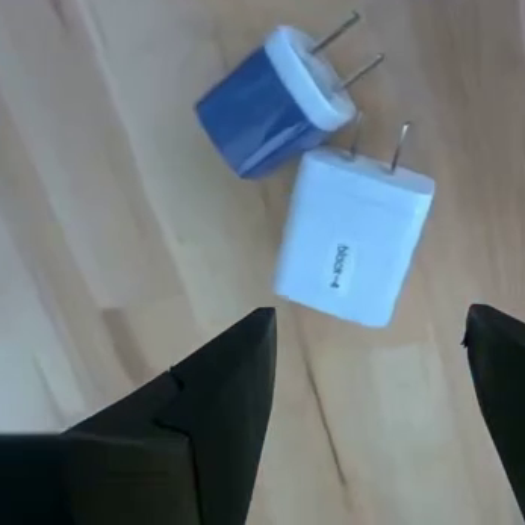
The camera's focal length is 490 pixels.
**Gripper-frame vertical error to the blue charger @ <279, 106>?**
up: 0.046 meters

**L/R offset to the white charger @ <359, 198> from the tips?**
left: 0.004 meters

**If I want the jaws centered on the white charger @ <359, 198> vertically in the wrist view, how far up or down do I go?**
up: 0.021 meters

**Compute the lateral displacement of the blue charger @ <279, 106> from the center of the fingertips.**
left: 0.026 meters

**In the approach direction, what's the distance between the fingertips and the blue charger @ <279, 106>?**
0.041 meters

